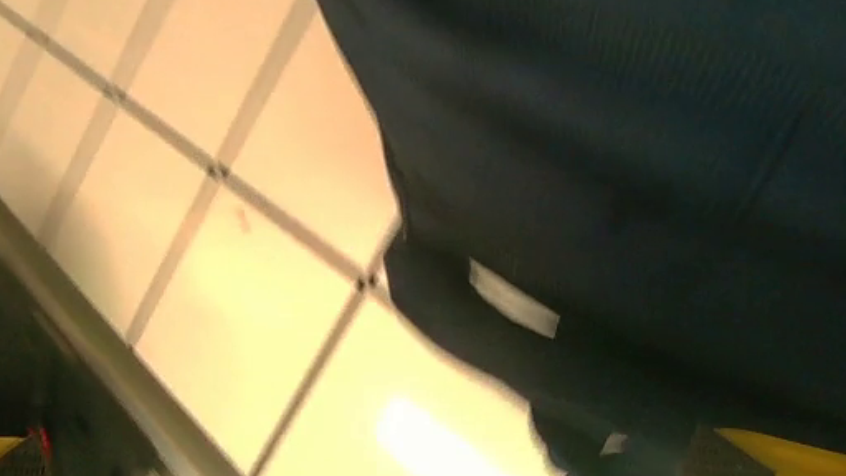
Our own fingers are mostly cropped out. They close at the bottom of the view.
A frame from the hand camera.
**Am I, at my fingertips, closer than 30 millimeters to the backpack @ (615, 75)? Yes or no?**
no

